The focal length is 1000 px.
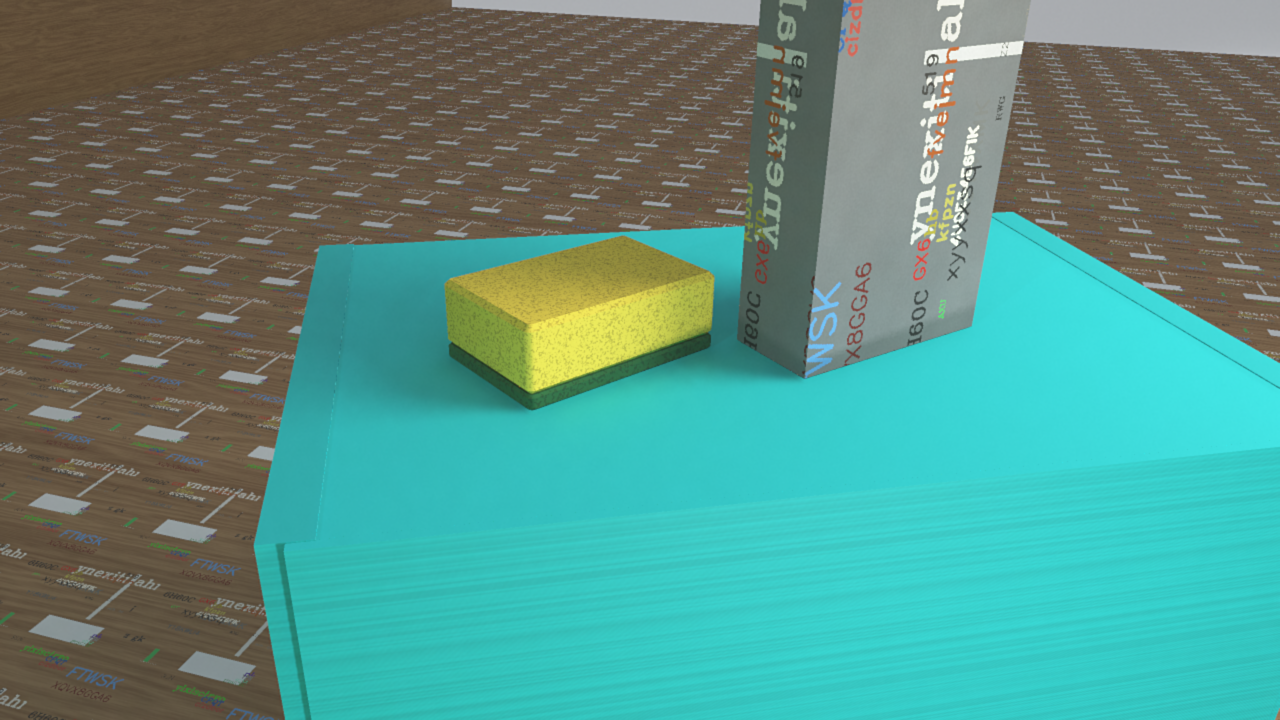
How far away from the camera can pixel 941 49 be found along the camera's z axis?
0.343m

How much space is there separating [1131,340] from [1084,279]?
6.9cm

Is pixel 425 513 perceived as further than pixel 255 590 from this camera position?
No

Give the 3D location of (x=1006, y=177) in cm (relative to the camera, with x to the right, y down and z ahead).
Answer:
(87.6, -43.6, 239.3)

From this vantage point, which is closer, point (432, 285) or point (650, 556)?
point (650, 556)

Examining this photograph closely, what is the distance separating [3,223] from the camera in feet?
6.369

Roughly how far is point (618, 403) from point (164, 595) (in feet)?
2.612

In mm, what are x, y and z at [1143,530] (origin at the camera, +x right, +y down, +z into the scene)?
(169, 57, 336)

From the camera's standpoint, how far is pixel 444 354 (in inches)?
15.04

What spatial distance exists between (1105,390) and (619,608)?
0.198 m

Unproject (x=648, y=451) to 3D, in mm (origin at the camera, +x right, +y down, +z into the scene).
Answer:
(3, 29, 321)

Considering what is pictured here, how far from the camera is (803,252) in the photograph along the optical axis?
1.158 ft

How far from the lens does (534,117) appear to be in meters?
2.865

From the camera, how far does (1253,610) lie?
1.202 ft

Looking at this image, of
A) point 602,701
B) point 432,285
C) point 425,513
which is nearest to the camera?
point 425,513

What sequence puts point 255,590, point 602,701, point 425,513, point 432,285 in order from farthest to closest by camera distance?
point 255,590 → point 432,285 → point 602,701 → point 425,513

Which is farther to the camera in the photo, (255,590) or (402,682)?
(255,590)

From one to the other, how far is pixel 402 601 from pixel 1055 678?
234 mm

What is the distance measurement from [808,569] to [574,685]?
8.2cm

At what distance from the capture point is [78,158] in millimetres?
2373

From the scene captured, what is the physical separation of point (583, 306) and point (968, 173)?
0.155 m

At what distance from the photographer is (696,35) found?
172.13 inches

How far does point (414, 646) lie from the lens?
0.294 meters
